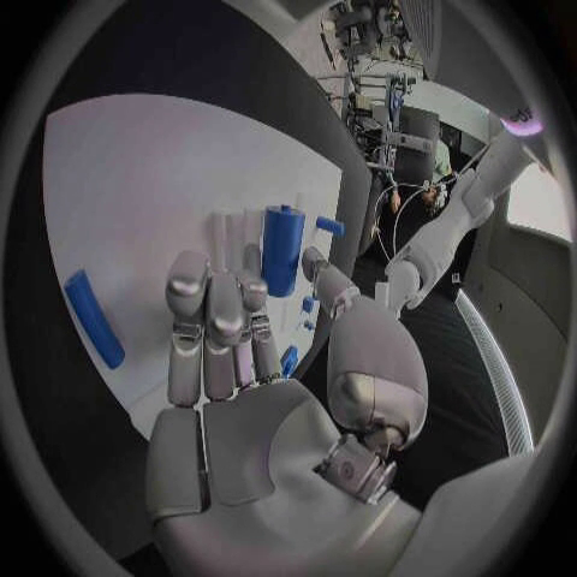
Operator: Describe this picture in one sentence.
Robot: A metallic robot hand is seen from its wrist, reaching over a white surface with several blue objects on it, with a pale robot arm and some equipment in the background.
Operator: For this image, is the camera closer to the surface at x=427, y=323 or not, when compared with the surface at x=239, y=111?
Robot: nope
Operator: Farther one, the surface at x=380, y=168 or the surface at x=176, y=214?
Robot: the surface at x=380, y=168
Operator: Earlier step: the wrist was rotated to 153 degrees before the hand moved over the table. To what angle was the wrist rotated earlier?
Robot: 153 degrees
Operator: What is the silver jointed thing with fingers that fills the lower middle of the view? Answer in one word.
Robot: Hand
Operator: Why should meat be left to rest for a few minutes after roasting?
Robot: Resting helps the meat keep its juices when it is cut.
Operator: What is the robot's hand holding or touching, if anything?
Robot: The fingers are close to a blue cylinder, but it isn't clear whether they are touching it.
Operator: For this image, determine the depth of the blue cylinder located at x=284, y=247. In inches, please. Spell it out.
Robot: five inches
